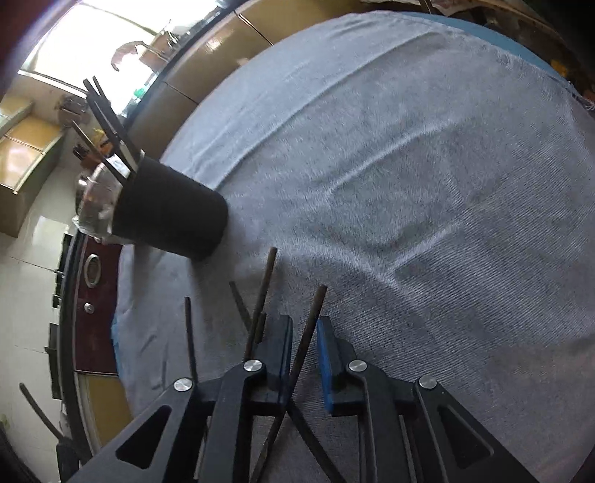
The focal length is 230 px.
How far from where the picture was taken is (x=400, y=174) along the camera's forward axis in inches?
4.85

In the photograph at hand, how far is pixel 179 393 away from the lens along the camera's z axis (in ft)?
0.196

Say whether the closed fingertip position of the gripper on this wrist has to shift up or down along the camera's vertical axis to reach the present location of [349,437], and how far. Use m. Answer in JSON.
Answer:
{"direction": "down", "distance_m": 0.067}

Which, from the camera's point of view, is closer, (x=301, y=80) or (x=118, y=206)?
(x=118, y=206)

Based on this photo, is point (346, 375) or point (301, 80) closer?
point (346, 375)

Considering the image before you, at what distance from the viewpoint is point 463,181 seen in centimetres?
10.0

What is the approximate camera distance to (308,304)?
140 mm

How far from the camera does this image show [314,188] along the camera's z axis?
15.8 centimetres

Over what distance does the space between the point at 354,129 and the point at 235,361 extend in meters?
0.204

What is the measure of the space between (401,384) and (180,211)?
0.193 m

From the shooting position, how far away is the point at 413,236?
11.3cm

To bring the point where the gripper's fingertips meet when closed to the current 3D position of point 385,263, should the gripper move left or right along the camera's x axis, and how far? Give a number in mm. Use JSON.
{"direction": "right", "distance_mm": 45}

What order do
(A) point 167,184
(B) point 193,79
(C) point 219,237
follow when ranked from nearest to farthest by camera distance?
(A) point 167,184
(C) point 219,237
(B) point 193,79

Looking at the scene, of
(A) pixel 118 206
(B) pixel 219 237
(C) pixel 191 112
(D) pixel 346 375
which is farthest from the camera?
(C) pixel 191 112

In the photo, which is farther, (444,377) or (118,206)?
(118,206)

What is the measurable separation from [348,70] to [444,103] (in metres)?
0.117

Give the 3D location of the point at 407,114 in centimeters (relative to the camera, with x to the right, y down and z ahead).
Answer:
(7.7, -10.7, 12.7)

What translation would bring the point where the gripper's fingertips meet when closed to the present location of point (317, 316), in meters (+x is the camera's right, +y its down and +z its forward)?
(0.008, -0.005, 0.001)

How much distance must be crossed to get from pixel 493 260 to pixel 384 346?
0.073 metres

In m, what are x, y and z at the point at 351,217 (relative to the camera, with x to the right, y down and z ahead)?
(0.031, -0.027, 0.136)

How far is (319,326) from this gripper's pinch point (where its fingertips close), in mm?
19

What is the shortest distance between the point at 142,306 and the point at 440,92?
466 mm

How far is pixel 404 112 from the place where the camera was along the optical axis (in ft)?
0.423

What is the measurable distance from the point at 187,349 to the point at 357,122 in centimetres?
26.4

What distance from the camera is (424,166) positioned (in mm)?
115

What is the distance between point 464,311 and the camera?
0.292 ft

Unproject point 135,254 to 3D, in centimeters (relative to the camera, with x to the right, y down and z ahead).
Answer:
(-35.3, -1.6, 39.5)
